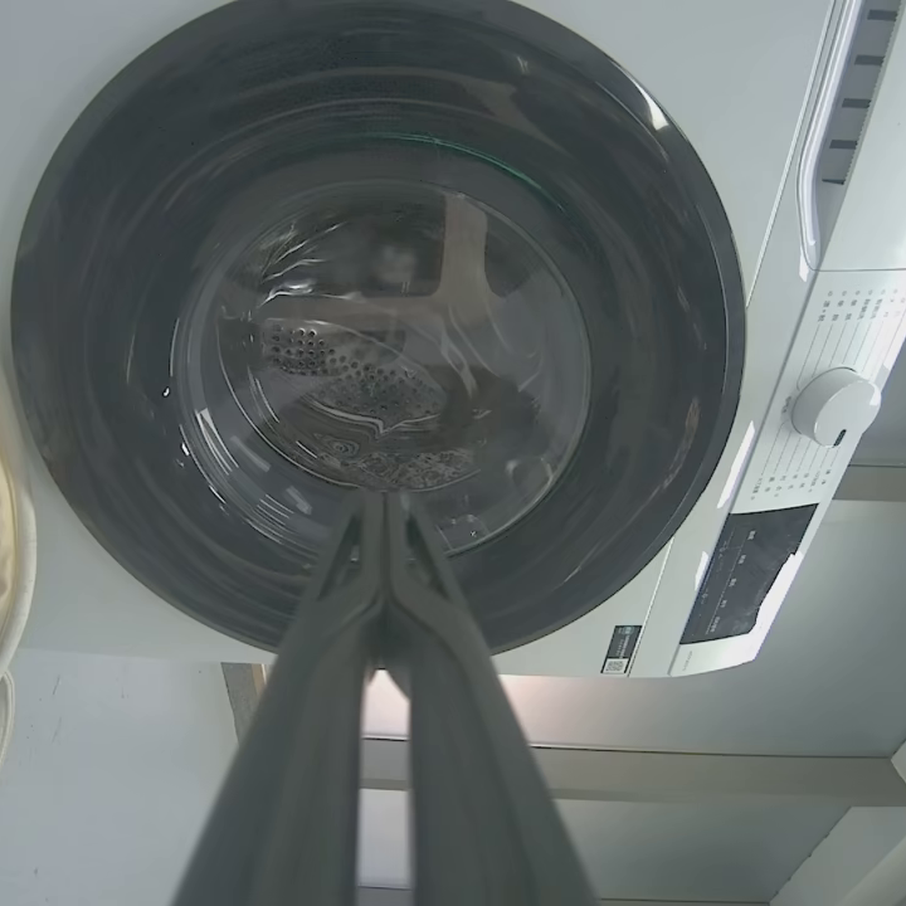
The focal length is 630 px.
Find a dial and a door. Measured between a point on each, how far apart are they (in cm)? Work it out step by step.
Dial: pixel (834, 405), depth ≈ 44.0 cm
Door: pixel (98, 378), depth ≈ 42.8 cm
Offset across the image ≈ 51.9 cm
Depth offset = 44.0 - 42.8 = 1.2 cm
Total distance = sqrt(offset across the image^2 + depth offset^2) = sqrt(51.9^2 + 1.2^2) = 51.9 cm
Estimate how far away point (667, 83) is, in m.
0.34
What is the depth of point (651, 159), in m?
0.34
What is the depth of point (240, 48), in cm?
32.0
